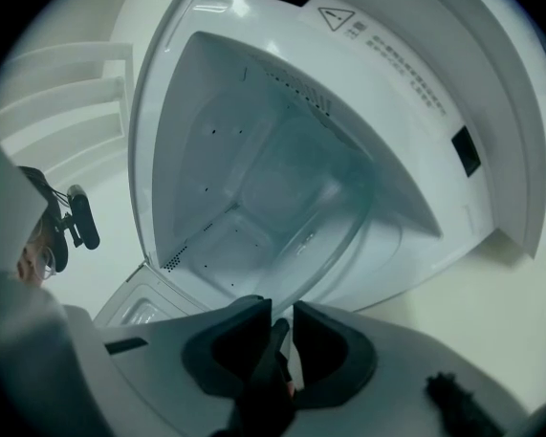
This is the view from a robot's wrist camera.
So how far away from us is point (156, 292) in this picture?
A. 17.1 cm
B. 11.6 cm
A.
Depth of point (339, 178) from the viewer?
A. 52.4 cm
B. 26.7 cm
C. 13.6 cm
B.
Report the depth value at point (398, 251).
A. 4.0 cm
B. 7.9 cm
B.
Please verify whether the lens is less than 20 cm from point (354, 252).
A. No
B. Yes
B.
